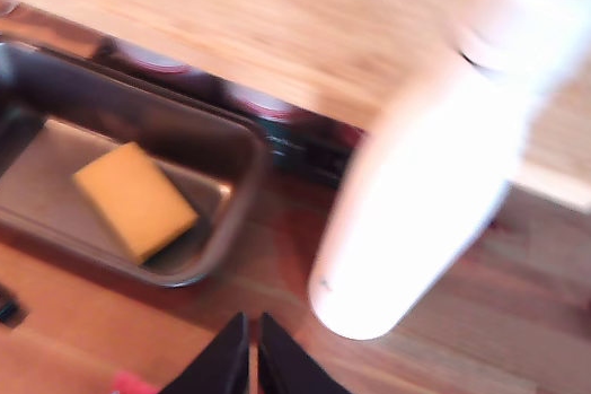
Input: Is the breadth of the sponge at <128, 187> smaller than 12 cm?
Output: Yes.
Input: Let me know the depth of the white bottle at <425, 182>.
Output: The depth is 22.7 cm.
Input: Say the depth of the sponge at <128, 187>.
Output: Approximately 40.6 cm.
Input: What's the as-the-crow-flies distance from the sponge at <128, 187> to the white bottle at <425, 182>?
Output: Somewhere around 24.8 cm.
